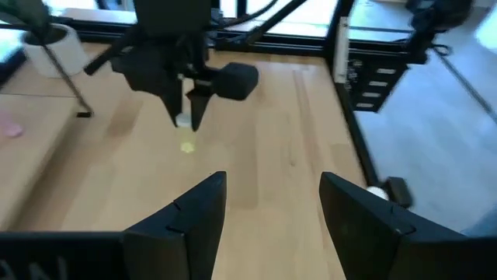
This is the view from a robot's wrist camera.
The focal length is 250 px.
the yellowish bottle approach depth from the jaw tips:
24.3 centimetres.
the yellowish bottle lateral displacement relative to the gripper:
Left by 10.4 centimetres.
